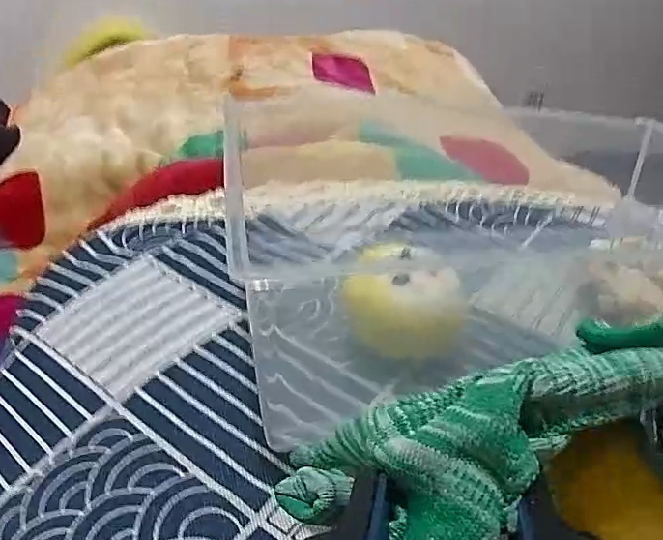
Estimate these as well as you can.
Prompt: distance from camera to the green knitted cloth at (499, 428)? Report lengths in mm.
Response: 108 mm

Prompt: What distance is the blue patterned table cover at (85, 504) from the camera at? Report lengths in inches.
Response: 6.7 in

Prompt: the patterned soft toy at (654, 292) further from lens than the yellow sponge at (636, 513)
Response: Yes

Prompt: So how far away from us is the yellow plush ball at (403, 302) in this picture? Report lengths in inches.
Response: 6.5 in

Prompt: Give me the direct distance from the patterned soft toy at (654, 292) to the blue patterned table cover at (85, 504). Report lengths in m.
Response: 0.204 m

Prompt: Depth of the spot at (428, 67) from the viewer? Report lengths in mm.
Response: 846 mm

